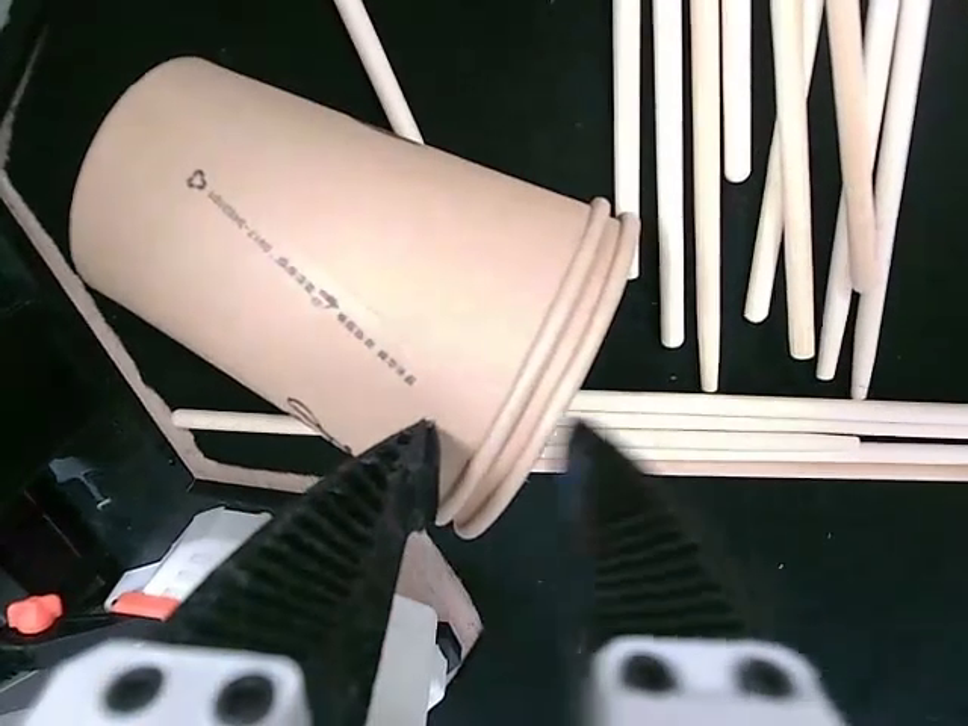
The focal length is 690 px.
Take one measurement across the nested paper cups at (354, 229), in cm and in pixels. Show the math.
Actual size ≈ 6.3 cm
Edges: (269, 400), (400, 138)
Apparent size = √((400 - 269)² + (400 - 138)²) = 293 px
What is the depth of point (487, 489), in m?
0.137
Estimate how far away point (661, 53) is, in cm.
14.9
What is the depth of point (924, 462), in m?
0.191
